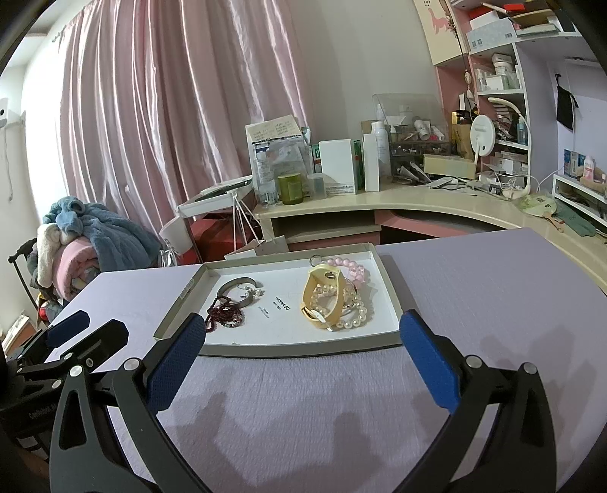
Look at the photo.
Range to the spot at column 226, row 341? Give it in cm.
25.6 cm
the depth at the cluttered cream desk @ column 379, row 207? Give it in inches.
25.8 in
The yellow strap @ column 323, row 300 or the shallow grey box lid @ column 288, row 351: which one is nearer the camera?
the shallow grey box lid
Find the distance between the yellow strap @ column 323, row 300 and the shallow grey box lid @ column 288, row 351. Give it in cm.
10.1 cm
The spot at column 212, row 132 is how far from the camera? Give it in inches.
34.6 in
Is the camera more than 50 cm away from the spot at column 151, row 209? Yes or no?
yes
